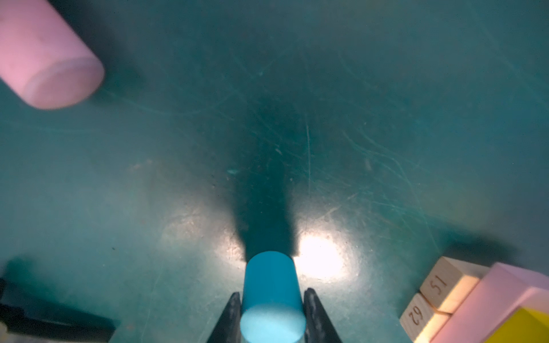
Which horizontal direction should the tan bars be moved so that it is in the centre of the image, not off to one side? left
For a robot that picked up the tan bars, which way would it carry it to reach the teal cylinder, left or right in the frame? left
